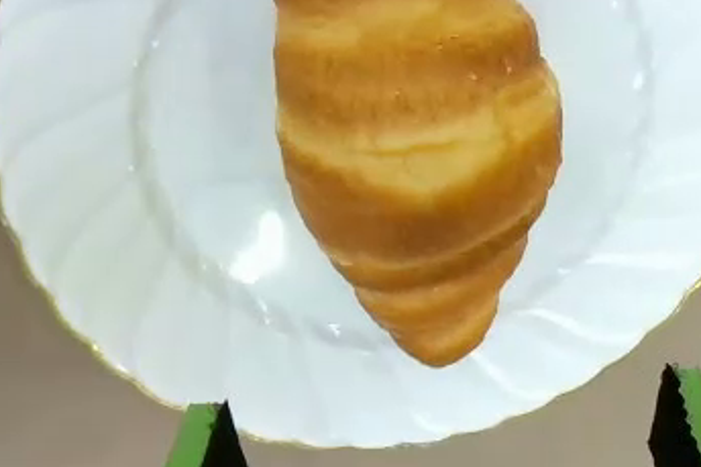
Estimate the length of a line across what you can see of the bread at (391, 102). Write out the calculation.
Physical size ≈ 6.5 cm
Edge pixels: (278, 105), (559, 98)
Size in pixels = √((559 − 278)² + (105 − 98)²) = 281 px
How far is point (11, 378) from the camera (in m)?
0.229
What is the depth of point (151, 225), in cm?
19.7
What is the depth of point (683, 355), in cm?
27.1
